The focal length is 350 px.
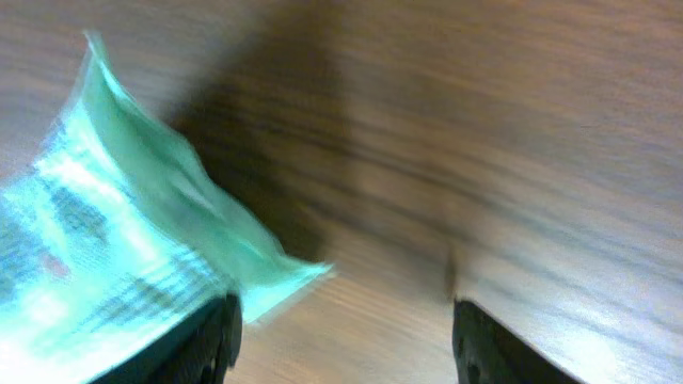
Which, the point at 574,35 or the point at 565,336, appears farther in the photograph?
the point at 565,336

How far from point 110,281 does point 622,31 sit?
0.144 m

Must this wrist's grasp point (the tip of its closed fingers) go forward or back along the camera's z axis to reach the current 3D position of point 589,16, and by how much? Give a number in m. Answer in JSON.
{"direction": "back", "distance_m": 0.021}

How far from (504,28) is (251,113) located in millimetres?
69

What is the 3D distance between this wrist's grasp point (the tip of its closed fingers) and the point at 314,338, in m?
0.032

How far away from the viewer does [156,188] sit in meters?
0.095

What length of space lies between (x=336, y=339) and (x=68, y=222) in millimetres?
91

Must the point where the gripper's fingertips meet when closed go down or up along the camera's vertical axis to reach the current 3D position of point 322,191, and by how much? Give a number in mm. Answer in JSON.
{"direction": "up", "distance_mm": 35}

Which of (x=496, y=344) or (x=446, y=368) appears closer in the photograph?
(x=496, y=344)

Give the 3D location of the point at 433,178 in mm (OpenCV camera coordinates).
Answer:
(26, -3, 93)

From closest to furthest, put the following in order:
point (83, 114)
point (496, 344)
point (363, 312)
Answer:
1. point (496, 344)
2. point (83, 114)
3. point (363, 312)

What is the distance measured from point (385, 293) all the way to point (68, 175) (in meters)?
0.099

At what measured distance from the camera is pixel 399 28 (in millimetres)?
84

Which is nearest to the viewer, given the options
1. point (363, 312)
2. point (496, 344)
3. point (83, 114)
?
point (496, 344)

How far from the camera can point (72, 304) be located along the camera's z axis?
106 mm

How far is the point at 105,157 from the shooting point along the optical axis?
9.2 cm

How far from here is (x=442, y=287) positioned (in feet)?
0.334

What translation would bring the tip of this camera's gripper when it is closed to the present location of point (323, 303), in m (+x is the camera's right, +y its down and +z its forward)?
(-0.005, 0.003, 0.020)

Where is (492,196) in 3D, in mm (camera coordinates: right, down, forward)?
(40, 2, 90)

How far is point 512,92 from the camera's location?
82mm

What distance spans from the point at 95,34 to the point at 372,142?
3.65 inches

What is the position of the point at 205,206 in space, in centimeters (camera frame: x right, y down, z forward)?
(-3.9, 0.5, 10.0)

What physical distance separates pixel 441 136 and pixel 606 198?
4.2cm

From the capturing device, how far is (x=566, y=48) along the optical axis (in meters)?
0.076

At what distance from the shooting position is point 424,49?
0.084 meters

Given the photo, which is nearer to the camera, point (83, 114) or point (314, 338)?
point (83, 114)

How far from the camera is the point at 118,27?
0.340 feet
